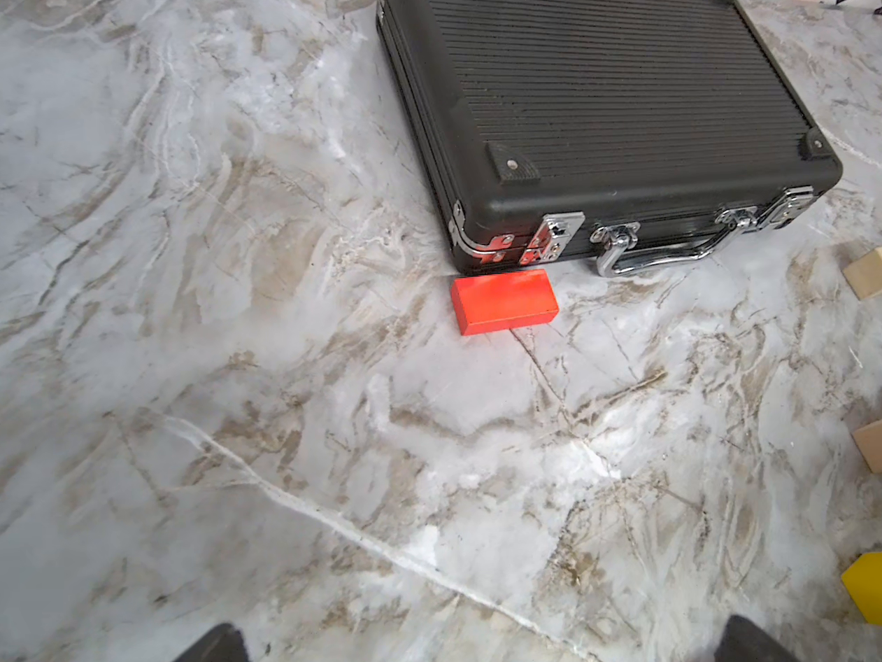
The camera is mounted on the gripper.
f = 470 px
claw tip to the ribbed black case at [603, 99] distance ... 30.2 centimeters
the red brick distance from fingertips ... 20.6 centimeters
